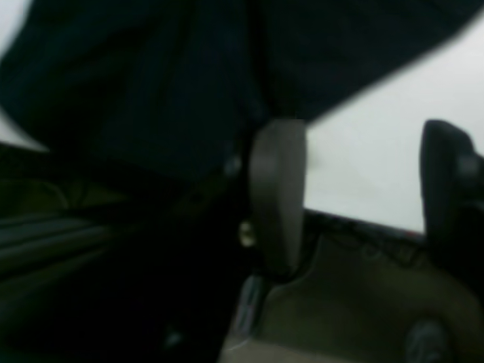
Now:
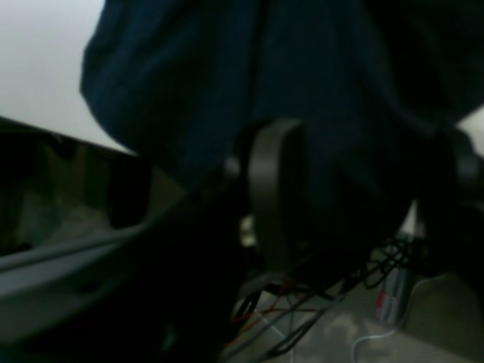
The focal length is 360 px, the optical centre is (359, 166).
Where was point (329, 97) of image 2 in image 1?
[216, 98]
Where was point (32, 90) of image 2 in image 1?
out of view
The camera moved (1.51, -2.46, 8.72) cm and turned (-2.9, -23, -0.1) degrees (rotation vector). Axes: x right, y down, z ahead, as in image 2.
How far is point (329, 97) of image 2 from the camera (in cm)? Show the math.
In image 1: (216, 98)
Lens distortion: small
Corrected for the turn = (216, 98) rotated by (2.9, 23, 0.1) degrees = (367, 84)
Disparity in x = 367 - 329 = 38 px
Pixels from centre = 367 - 359 = 8 px
Depth = (focal length * move right - pixels from centre * move ahead) / disparity = (360 * 1.51 - 8 * 8.72) / 38 = (543.6 - 69.76) / 38 = 473.84 / 38 = 12.5 cm
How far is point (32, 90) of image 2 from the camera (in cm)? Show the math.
In image 1: out of view, so can't triangulate
Depth: about 20.5 cm
